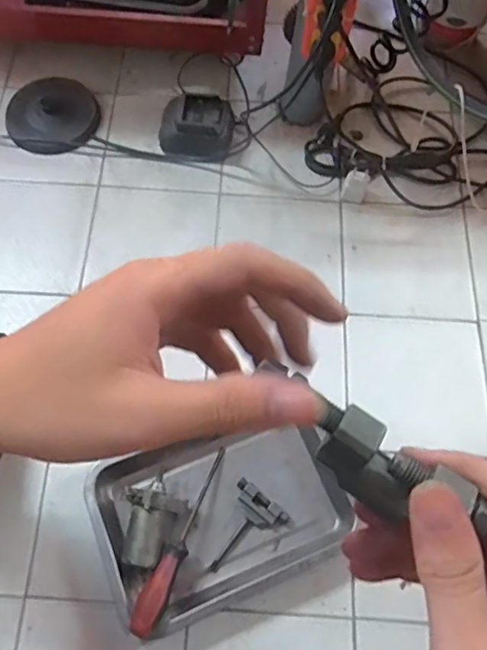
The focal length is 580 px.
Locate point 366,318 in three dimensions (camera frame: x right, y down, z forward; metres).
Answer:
(0.179, -0.011, 0.850)

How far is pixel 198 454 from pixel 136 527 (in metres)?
0.131

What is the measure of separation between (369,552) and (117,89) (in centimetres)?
92.4

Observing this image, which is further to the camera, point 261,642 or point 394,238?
point 394,238

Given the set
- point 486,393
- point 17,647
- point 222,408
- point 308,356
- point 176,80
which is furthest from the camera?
point 176,80

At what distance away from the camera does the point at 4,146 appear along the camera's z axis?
3.047 ft

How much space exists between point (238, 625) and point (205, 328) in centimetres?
56.8

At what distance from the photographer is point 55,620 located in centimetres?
70.2

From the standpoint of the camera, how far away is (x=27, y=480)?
0.745 meters

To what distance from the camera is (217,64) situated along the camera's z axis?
38.17 inches

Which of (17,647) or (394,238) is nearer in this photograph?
(17,647)

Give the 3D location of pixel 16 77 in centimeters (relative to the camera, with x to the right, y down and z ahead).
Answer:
(-39.6, -43.2, 96.2)

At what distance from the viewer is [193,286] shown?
214 mm

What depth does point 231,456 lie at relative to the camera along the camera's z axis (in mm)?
776

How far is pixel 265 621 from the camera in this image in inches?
28.04

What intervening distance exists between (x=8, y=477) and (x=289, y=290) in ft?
2.069

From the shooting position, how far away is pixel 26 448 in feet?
0.693

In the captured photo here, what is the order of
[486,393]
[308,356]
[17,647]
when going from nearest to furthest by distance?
[308,356] < [17,647] < [486,393]

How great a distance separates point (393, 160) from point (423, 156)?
0.048 m

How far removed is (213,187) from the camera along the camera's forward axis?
0.925 metres

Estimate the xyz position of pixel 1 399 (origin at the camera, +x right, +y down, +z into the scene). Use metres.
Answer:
(-0.088, 0.027, 0.207)

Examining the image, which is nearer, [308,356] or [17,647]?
[308,356]

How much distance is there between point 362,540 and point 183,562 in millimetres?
535
